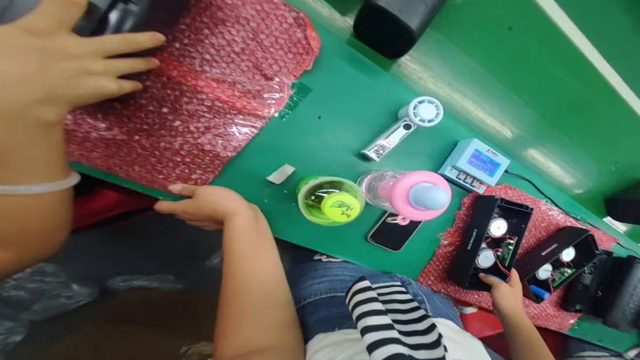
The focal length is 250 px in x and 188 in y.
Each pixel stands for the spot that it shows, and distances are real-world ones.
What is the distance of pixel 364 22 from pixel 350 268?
0.502 m

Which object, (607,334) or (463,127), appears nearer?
(463,127)

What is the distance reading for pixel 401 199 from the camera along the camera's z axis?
0.858 ft

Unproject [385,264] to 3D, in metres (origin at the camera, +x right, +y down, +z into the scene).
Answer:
(0.116, 0.203, 0.435)

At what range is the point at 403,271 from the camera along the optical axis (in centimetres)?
44.0

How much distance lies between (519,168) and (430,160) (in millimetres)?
232

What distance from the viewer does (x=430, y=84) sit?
43.9 cm

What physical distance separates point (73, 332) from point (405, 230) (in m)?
1.755

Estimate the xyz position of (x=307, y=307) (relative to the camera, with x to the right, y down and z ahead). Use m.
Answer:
(-0.014, 0.225, 0.346)

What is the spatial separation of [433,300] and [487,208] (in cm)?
23.0

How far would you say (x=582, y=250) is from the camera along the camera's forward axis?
42.9 cm

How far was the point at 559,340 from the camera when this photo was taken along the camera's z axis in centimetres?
100.8

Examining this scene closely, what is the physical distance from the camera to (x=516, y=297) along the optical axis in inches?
13.67

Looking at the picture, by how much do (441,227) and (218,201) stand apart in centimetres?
37.1

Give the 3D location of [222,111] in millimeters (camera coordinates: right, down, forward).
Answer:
(-123, -121, 392)

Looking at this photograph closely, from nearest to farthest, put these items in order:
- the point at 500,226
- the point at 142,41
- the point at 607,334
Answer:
the point at 142,41 → the point at 500,226 → the point at 607,334

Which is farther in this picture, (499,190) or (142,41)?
(499,190)

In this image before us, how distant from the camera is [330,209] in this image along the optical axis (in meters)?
0.208

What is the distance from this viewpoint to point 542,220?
478 mm

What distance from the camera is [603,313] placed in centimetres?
48.4

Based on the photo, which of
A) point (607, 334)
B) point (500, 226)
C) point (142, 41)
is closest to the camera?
point (142, 41)

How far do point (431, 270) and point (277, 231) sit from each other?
306 mm
